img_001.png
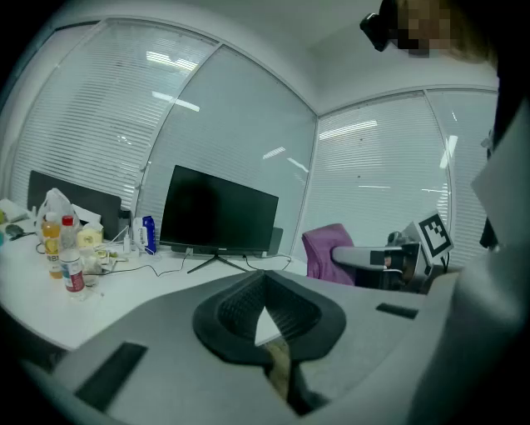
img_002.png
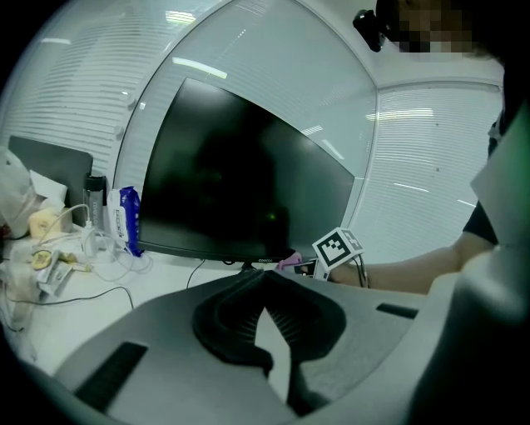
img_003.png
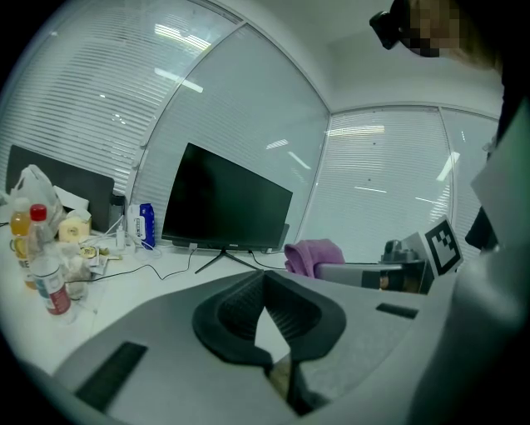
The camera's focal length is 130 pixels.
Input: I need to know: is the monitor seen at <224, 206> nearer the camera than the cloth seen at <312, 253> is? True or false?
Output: False.
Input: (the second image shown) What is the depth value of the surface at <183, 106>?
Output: 16.9 centimeters.
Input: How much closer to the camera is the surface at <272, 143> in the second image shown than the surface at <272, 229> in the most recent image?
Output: 45.1 centimeters.
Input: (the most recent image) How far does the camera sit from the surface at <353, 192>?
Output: 92.6 centimeters.
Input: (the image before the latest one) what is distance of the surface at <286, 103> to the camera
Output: 40.2 centimeters.
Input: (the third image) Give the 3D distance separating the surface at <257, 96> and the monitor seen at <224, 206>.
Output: 74.2 centimeters.
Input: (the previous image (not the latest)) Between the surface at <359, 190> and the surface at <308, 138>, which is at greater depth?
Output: The surface at <359, 190>.
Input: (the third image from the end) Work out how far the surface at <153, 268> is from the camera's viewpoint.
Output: 42.0 centimeters.
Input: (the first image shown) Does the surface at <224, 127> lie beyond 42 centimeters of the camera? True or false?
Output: True.
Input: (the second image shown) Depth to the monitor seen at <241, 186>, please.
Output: 26.2 centimeters.
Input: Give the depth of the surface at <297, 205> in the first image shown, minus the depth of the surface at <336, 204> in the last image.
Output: 18.0 centimeters.
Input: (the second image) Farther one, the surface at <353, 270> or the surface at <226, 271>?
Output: The surface at <226, 271>.
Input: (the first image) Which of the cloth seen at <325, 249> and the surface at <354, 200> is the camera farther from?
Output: The surface at <354, 200>.
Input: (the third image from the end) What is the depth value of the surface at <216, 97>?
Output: 63.5 centimeters.
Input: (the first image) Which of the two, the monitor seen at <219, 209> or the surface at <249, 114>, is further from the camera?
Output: The surface at <249, 114>.
